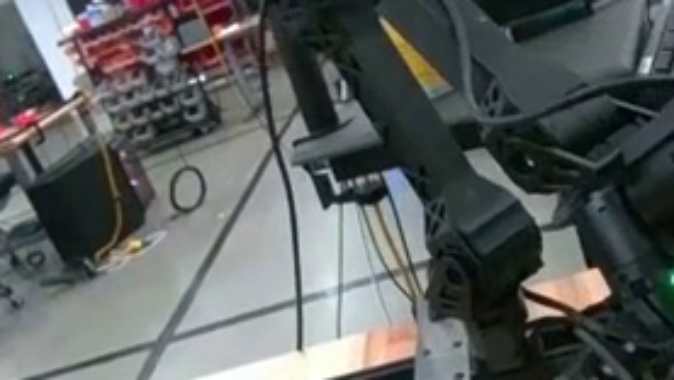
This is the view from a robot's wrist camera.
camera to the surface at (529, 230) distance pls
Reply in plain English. Approximately 2.0ft.
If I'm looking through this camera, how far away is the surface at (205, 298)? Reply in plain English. Roughly 11.1ft from the viewpoint.
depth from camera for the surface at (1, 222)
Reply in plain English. Somewhere near 16.1ft.
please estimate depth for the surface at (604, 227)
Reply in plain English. Maybe 1.6ft.
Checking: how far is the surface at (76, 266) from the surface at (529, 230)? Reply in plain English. Approximately 13.7ft.
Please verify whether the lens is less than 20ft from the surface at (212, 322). yep
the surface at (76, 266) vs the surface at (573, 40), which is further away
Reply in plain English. It would be the surface at (76, 266).
